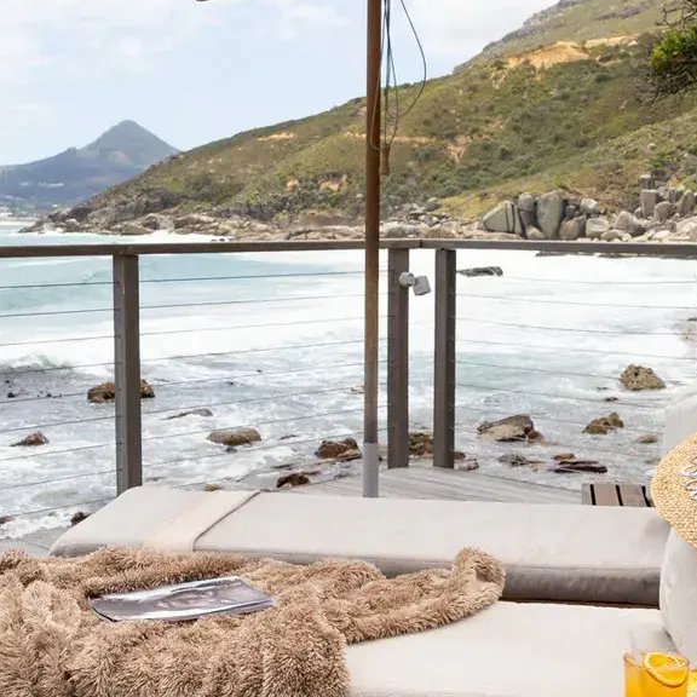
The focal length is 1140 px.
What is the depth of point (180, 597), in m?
1.957
